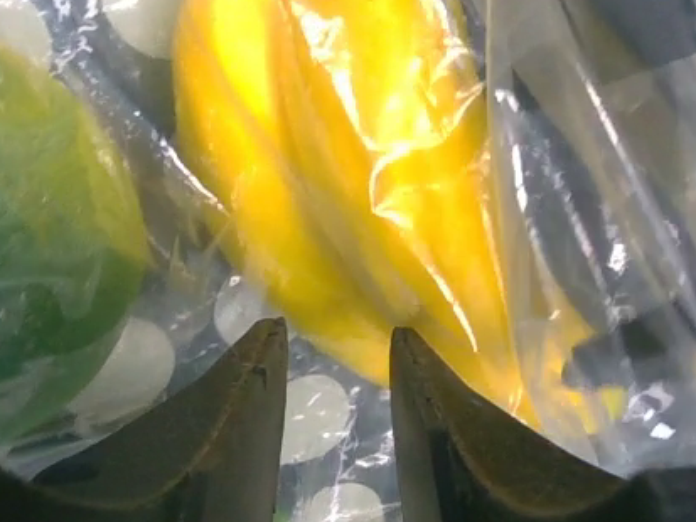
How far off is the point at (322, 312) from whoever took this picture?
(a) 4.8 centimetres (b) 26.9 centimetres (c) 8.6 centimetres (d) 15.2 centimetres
d
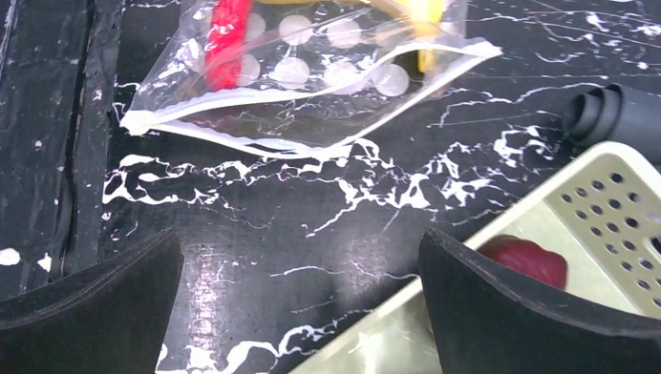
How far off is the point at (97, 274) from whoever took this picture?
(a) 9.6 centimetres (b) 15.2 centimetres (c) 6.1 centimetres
a
